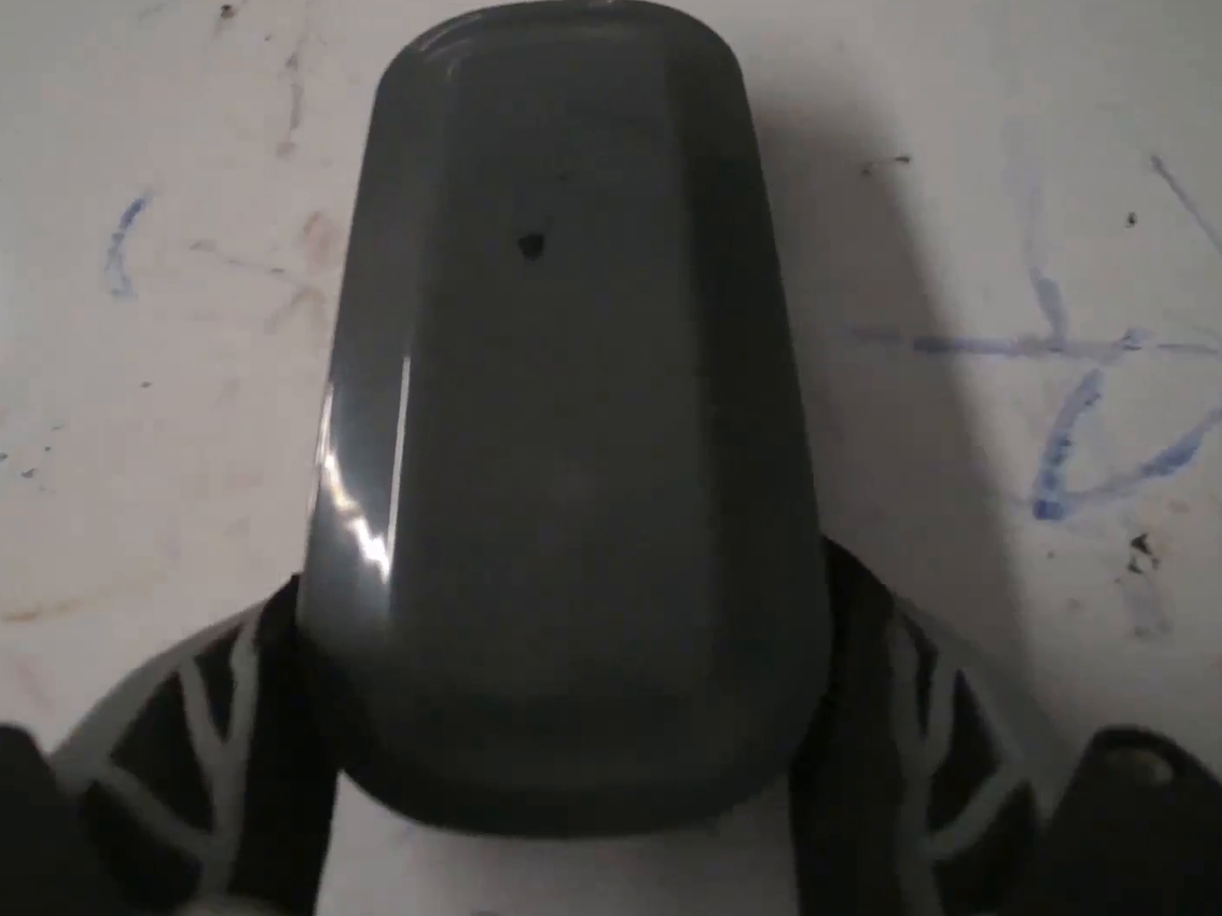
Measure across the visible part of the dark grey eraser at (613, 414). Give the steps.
True span ≈ 6.0 cm
Edge pixels: (318, 447), (800, 394)
Span in the image = √((800 − 318)² + (447 − 394)²) = 485 px
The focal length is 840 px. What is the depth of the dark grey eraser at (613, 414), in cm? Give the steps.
Distance = focal length × true span / span in the image = 840 × 6.0 / 485 = 10.4 cm
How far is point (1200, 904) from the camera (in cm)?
5.3
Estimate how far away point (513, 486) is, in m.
0.092
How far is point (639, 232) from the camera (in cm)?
10.8
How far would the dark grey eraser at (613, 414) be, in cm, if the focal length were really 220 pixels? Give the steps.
Distance = focal length × true span / span in the image = 220 × 6.0 / 485 = 2.7 cm
